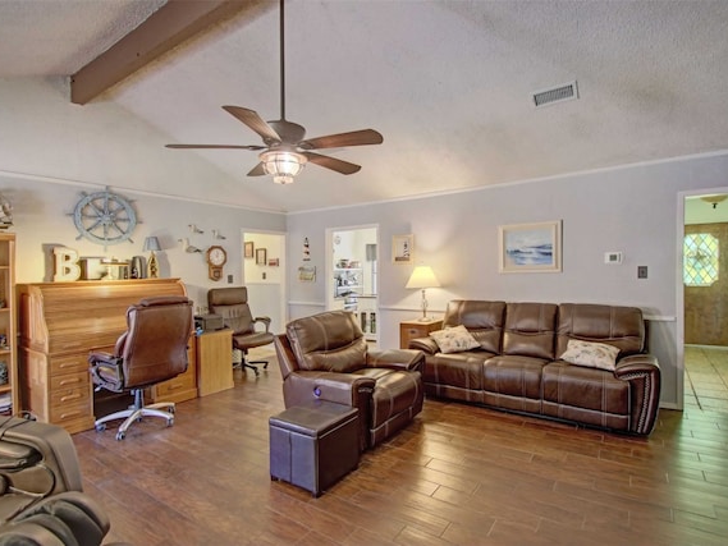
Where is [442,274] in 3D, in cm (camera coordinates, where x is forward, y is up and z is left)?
(545, -2, -106)

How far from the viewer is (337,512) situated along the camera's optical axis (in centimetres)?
234

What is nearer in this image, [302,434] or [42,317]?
[302,434]

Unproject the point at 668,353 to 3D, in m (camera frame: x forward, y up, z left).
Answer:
(3.93, -0.80, -3.01)

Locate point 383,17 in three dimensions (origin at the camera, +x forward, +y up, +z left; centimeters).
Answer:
(293, 186, -14)

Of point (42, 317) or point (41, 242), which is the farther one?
point (41, 242)

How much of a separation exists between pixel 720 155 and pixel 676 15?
192 centimetres

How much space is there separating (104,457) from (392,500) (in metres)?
2.24

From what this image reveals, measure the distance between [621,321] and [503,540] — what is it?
8.92ft

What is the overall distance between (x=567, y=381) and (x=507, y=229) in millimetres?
2042

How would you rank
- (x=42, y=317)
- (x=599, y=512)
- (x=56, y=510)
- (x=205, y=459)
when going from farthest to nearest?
1. (x=42, y=317)
2. (x=205, y=459)
3. (x=599, y=512)
4. (x=56, y=510)

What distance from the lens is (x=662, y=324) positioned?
396 centimetres

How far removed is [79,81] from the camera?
12.7ft

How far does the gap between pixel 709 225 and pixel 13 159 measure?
945 cm

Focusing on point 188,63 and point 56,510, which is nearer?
point 56,510

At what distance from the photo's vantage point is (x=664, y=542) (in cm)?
201

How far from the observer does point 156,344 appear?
3.52 meters

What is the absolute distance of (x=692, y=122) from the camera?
3420 mm

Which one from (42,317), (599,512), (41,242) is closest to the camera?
(599,512)

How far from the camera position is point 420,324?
4.98 meters

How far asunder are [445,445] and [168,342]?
2.52 metres

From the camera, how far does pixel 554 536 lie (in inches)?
81.8

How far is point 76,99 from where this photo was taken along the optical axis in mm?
3967
